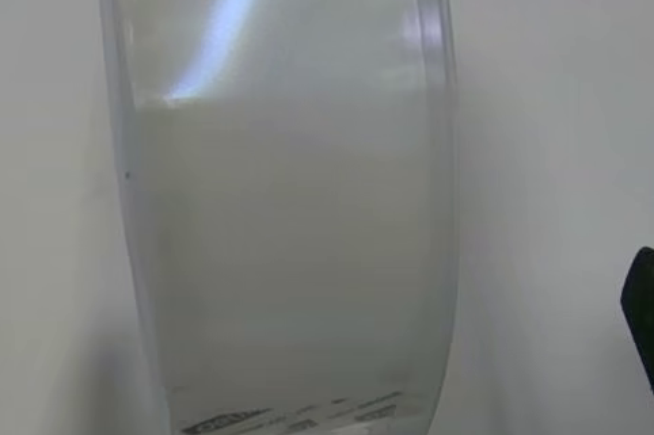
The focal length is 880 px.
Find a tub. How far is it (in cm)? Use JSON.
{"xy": [281, 161], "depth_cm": 9.2}
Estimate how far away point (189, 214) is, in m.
0.093
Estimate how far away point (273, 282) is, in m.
0.098
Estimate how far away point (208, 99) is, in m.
0.090
